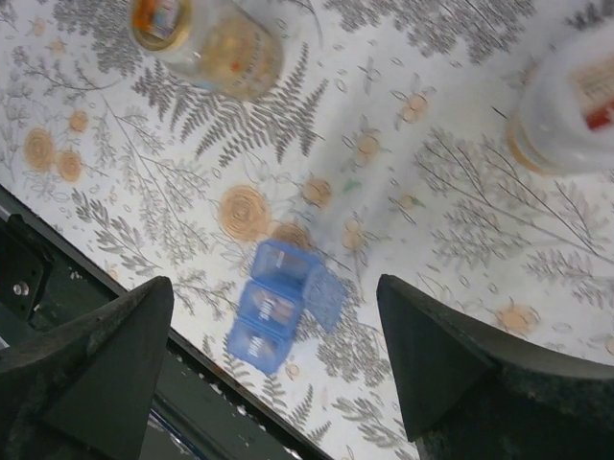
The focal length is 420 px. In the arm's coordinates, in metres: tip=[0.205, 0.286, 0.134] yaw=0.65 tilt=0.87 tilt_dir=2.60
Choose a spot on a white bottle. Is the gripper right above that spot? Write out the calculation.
White bottle: pixel (596, 119)
Going straight down, the gripper lands at: (357, 246)
Offset right in the picture ~ 0.098 m
Offset up in the picture ~ 0.054 m
Picture right, in the arm's axes = (cos(yaw), sin(yaw)) = (cos(0.65), sin(0.65)) = (0.796, 0.605)
Picture up, in the arm's axes = (-sin(yaw), cos(yaw)) = (-0.605, 0.796)
Move = offset right * picture right + offset up * picture up = 0.098 * (0.796, 0.605) + 0.054 * (-0.605, 0.796) = (0.045, 0.102) m
Target = tip + move = (0.205, 0.286) + (0.045, 0.102) = (0.250, 0.388) m
Distance to move = sqrt(0.045**2 + 0.102**2) = 0.111 m
Lined up (within 0.02 m)? 0.111 >= 0.02, so no
